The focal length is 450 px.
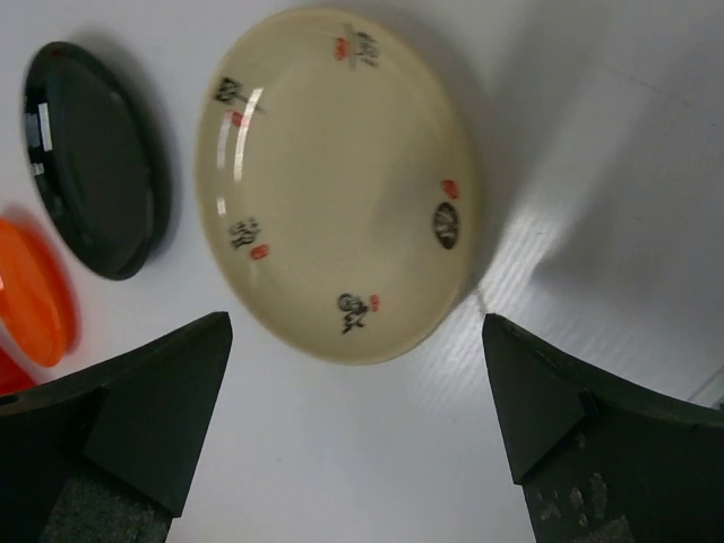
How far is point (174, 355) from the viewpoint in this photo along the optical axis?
0.358ft

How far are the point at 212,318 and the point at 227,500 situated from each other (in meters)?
0.260

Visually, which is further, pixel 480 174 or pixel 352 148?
pixel 352 148

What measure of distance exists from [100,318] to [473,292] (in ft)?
1.045

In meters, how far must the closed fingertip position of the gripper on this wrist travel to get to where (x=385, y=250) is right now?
0.053

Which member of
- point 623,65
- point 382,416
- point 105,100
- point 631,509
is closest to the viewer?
point 631,509

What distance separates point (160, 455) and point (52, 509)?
0.033 meters

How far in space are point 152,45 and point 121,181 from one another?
0.273ft

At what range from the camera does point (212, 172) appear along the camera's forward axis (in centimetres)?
22.9

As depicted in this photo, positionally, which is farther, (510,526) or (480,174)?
(510,526)

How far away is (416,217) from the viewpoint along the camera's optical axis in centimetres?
18.0

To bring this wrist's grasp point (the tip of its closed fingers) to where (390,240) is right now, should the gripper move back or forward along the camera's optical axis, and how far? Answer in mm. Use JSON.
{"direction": "forward", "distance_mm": 41}

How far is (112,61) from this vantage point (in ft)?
0.835

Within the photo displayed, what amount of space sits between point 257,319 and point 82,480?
0.508ft

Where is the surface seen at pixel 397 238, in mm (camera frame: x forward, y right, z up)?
(188, 11, 13)

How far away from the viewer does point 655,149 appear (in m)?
0.132

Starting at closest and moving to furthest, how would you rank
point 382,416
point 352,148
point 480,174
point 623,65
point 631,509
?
point 631,509 < point 623,65 < point 480,174 < point 352,148 < point 382,416

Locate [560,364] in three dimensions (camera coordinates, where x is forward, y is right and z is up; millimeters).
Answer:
(97, 42, -21)

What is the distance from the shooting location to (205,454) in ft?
1.083

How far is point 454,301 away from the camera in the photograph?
166 millimetres

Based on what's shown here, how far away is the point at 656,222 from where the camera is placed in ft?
0.451

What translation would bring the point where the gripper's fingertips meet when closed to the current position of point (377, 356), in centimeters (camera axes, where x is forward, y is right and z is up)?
(4.3, 0.8, -1.9)

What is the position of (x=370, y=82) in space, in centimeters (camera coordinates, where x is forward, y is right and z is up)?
(17.3, -0.1, 7.3)

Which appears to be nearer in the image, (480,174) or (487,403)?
(480,174)

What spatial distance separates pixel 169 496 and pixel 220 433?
0.219 meters

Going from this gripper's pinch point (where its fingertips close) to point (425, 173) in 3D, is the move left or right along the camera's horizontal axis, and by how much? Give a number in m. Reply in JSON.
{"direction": "right", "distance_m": 0.027}

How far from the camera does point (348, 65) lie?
17.5 centimetres
